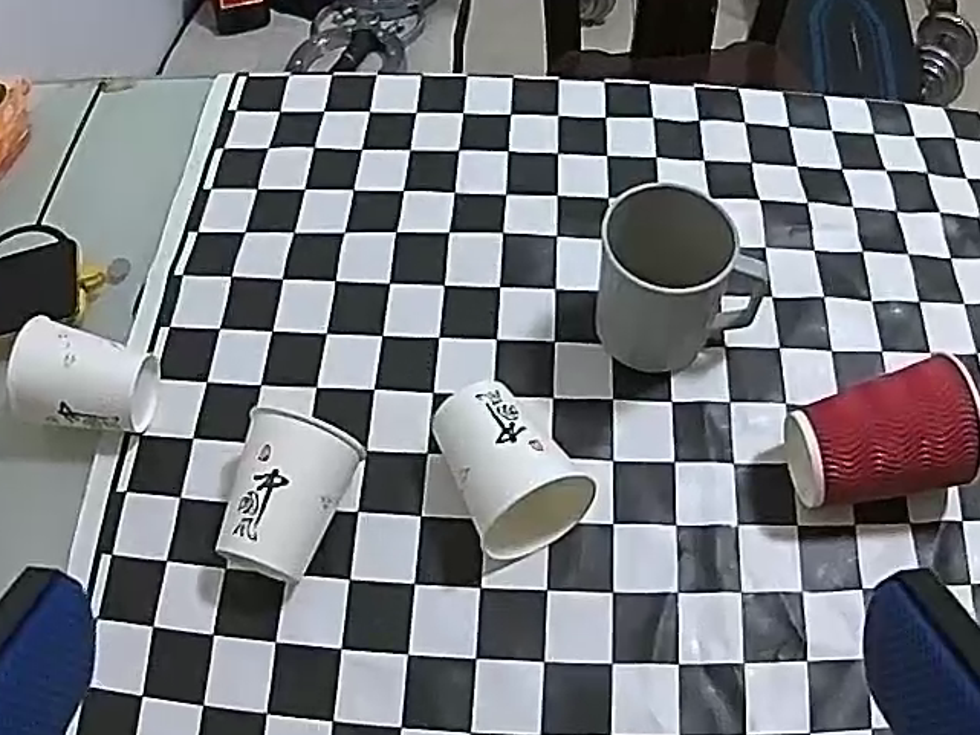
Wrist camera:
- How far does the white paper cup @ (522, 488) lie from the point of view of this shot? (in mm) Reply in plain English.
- Somewhere near 497 millimetres.
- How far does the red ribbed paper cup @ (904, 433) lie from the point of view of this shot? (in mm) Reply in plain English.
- Somewhere near 506 millimetres.
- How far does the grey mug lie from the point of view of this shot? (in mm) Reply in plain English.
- Somewhere near 554 millimetres.
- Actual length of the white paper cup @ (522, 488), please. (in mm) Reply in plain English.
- Maybe 106 millimetres.
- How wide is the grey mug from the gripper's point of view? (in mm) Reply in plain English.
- Around 105 millimetres, I'd say.
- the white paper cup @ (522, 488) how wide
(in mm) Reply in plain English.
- I'd say 59 millimetres.
